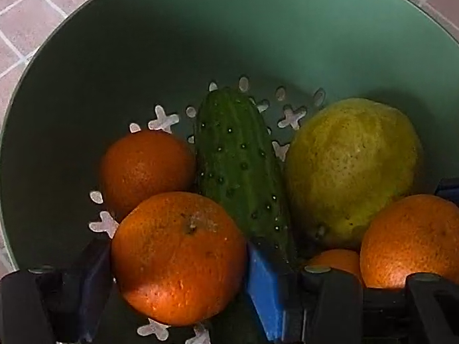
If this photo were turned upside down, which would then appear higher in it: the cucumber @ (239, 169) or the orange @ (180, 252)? The orange
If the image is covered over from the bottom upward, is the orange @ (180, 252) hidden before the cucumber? Yes
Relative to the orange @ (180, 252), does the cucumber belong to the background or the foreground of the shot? The background
